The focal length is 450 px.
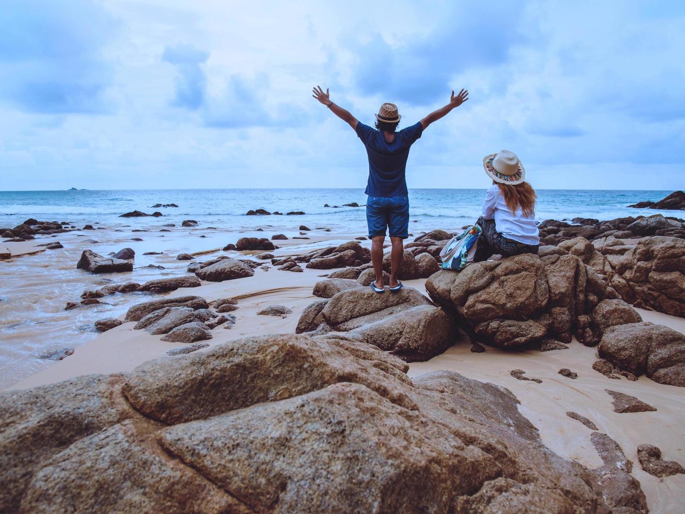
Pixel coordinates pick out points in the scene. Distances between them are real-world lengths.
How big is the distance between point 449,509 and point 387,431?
38cm

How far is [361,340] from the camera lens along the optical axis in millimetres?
5078

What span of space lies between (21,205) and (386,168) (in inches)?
2521

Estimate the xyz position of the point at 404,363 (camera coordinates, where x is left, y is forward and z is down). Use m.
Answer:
(-0.45, 3.30, 0.78)

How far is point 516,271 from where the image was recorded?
574cm

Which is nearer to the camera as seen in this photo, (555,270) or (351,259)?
(555,270)

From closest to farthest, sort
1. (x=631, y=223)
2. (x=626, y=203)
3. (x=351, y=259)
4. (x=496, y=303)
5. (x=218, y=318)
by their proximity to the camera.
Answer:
(x=496, y=303)
(x=218, y=318)
(x=351, y=259)
(x=631, y=223)
(x=626, y=203)

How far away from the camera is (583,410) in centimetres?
405

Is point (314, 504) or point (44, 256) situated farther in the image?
point (44, 256)

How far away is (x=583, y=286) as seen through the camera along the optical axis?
19.4ft

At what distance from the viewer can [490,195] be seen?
237 inches

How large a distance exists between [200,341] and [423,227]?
23.7 metres

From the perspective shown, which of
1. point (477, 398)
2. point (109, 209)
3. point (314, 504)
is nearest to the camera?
point (314, 504)

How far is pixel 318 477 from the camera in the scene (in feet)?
5.79

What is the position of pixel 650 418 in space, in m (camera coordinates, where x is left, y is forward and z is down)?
(-2.62, 3.90, 1.37)

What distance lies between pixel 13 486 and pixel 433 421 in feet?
5.84

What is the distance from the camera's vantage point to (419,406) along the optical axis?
2.39 meters

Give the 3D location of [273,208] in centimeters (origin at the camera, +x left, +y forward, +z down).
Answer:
(781, 5083, -550)

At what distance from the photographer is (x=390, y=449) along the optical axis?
1870mm

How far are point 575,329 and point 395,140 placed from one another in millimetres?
3346

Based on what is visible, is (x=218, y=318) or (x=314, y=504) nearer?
(x=314, y=504)

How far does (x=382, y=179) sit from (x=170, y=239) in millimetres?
15833

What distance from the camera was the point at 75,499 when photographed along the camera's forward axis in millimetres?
1623
